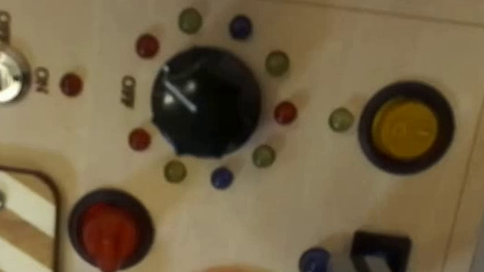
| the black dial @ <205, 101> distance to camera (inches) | 6 |
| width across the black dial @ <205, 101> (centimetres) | 3 |
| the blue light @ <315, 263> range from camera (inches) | 7 |
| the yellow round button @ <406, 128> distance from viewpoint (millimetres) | 161 |
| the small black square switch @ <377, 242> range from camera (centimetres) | 17 |
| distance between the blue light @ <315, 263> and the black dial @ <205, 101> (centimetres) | 5 |
